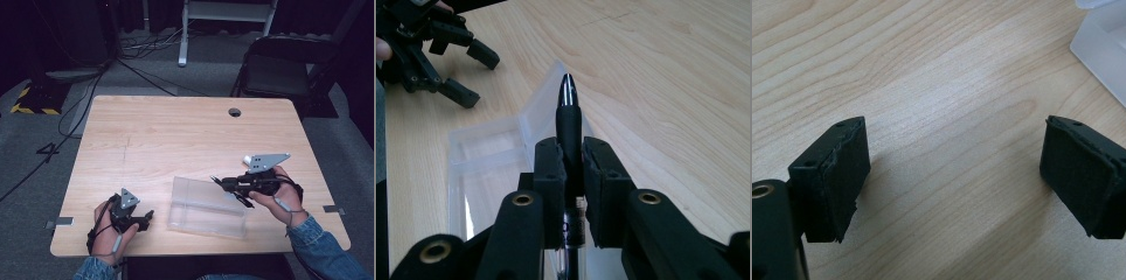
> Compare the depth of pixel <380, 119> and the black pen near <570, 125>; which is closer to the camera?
the black pen near <570, 125>
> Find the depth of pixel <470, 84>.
31.8 centimeters
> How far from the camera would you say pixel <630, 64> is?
32.7 centimeters
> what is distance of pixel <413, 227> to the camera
20.7 centimeters
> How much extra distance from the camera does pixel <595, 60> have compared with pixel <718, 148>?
9.2 centimeters
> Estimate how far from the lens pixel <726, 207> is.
21.0 centimeters
